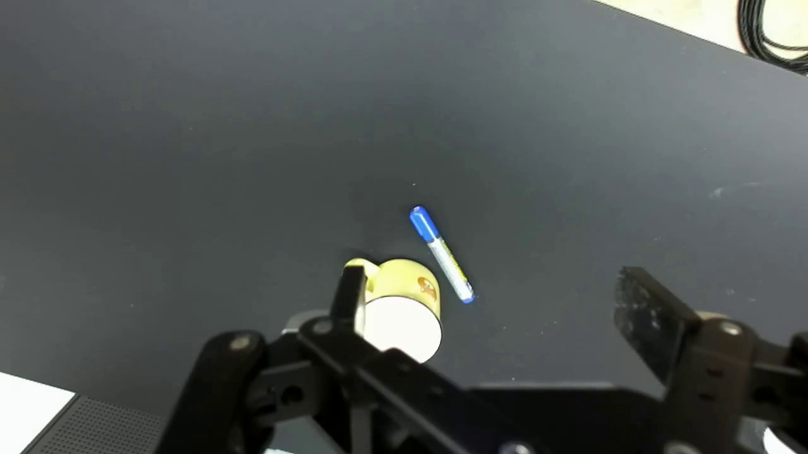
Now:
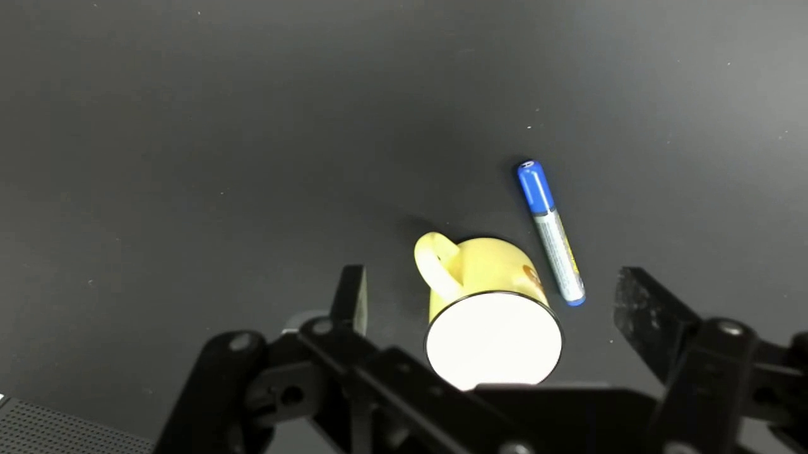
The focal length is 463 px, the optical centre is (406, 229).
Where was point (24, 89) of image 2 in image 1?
[83, 181]
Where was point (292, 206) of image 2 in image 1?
[264, 245]
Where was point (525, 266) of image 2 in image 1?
[421, 277]
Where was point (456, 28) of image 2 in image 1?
[355, 126]
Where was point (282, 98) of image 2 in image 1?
[249, 176]
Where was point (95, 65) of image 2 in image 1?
[127, 164]
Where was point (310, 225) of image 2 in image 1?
[277, 258]
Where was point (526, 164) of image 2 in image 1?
[415, 208]
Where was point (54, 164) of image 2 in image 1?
[103, 227]
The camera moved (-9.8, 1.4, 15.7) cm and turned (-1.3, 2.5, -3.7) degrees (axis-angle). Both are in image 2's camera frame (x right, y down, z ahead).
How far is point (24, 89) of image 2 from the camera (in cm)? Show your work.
In image 1: (83, 181)
Lens distortion: small
Without the rotation = (83, 181) rotated by (1.3, -2.5, 3.7) degrees = (55, 146)
Parallax in y = 146 - 89 = 57 px
Pixels from centre = 146 - 229 = -83 px
Depth = (focal length · move down - pixels from centre · move ahead) / parallax = (463 · 1.4 - (-83) · 15.7) / 57 = (648.2 - (-1303.1)) / 57 = 1951.3 / 57 = 34.2 cm
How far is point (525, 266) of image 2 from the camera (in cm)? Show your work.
In image 1: (421, 277)
Lens distortion: small
Without the rotation = (421, 277) rotated by (1.3, -2.5, 3.7) degrees = (398, 267)
Parallax in x = 398 - 525 = -127 px
Pixels from centre = 398 - 406 = -8 px
Depth = (focal length · move right - pixels from centre · move ahead) / parallax = (463 · (-9.8) - (-8) · 15.7) / (-127) = (-4537.4 - (-125.6)) / (-127) = -4411.8 / (-127) = 34.7 cm
